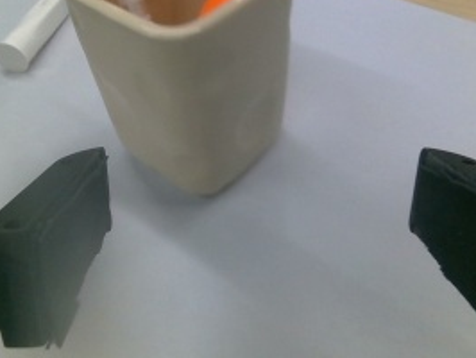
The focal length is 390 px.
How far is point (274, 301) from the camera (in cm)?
17.6
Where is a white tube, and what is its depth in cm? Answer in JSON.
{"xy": [15, 51], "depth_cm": 28.3}
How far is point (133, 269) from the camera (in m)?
0.189
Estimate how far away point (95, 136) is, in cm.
25.0
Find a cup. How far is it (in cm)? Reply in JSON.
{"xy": [190, 68], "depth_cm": 14.1}
